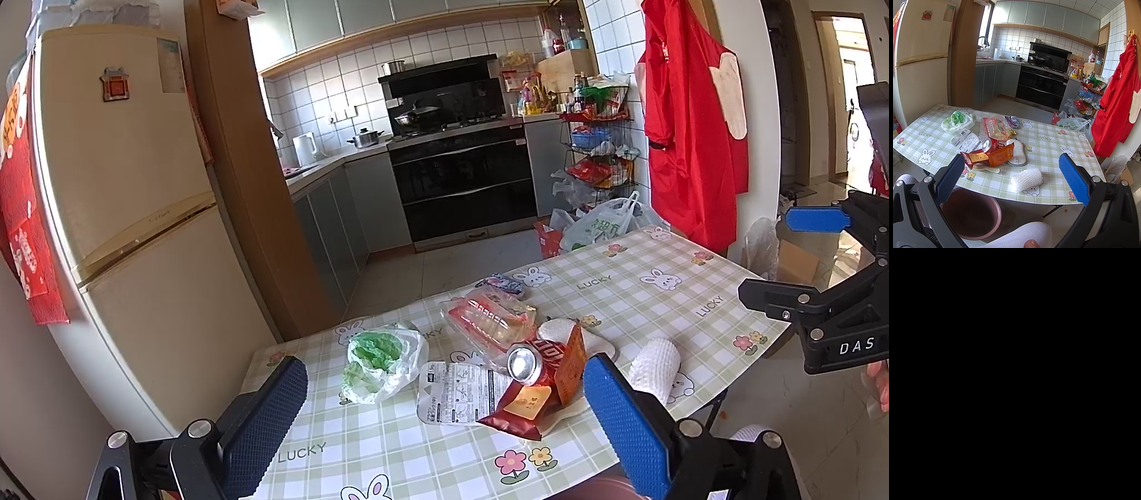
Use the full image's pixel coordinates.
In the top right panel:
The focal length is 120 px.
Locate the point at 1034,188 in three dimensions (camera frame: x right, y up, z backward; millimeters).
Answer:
(70, -250, -405)

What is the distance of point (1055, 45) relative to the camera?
206.3cm

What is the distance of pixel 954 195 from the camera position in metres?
0.409

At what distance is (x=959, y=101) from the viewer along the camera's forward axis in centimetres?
106.5

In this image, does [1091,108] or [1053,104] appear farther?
[1053,104]

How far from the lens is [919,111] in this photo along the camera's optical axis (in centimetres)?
64.5

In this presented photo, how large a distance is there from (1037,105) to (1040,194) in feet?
6.734

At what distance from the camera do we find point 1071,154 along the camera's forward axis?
0.606 m

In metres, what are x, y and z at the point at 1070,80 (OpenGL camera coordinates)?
(0.955, 0.764, -1.844)

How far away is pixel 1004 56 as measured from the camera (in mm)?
2489

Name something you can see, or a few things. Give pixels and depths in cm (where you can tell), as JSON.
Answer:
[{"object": "red drink can", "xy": [990, 145], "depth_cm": 44.5}, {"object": "printed leaflet", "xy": [967, 141], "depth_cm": 49.7}, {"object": "brown bin", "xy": [972, 213], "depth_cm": 47.6}, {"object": "clear plastic food tray", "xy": [996, 127]}, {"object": "white foam net sleeve", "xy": [1027, 179]}, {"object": "tabletop", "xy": [1050, 145], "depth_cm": 64.8}]

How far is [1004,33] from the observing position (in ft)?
7.164

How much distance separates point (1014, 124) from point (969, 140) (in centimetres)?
30.9

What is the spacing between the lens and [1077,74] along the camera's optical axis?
1828mm

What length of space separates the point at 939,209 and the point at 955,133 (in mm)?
607

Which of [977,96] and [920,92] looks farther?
[977,96]

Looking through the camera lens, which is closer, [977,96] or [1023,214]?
[1023,214]

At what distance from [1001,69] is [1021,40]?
40.17 inches
